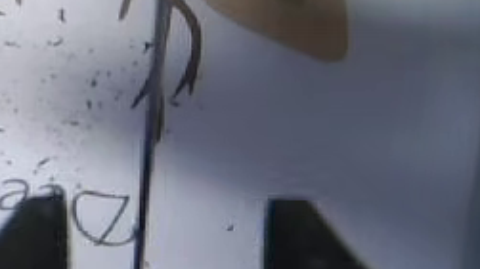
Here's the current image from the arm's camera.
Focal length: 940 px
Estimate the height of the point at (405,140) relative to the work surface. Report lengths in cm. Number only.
0.0

